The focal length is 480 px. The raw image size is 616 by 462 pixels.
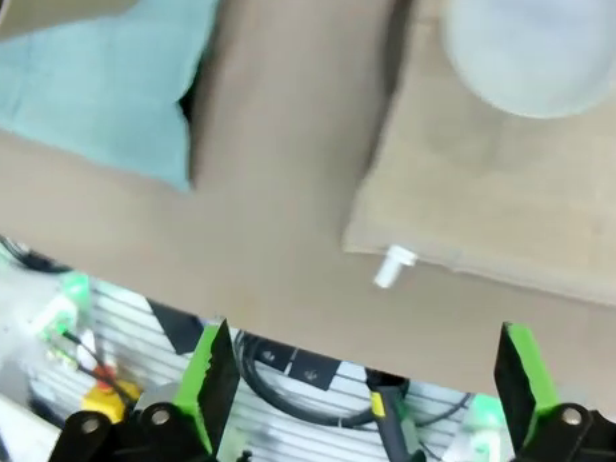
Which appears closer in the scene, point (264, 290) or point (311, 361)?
point (264, 290)

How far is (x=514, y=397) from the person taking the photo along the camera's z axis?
0.379 ft

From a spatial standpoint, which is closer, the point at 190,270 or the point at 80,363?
the point at 190,270

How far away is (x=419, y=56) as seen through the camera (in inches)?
11.93

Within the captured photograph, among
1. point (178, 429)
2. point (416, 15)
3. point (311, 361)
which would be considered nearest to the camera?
point (178, 429)

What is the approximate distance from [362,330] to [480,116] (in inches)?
8.52

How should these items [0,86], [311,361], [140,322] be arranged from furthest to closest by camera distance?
[140,322], [311,361], [0,86]

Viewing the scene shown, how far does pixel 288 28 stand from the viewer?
33.9 centimetres

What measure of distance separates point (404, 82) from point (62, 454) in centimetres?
29.4

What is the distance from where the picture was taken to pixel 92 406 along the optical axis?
2.346ft

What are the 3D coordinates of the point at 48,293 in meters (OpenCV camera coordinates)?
(-0.409, 0.099, 0.682)

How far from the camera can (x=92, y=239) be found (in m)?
0.47

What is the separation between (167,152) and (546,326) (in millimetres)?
355

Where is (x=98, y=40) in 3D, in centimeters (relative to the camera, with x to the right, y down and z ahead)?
(-18.9, -16.4, 37.7)

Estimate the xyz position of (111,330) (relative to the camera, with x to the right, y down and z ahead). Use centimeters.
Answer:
(-32.2, 16.2, 73.4)

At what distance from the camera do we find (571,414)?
90 mm

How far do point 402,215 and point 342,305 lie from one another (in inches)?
4.56

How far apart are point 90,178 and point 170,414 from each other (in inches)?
15.68

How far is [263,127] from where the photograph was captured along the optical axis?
376 mm

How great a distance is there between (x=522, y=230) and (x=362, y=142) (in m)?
0.14

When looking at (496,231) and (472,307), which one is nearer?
(496,231)

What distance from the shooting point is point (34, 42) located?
394 mm

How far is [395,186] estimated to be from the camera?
33.9cm
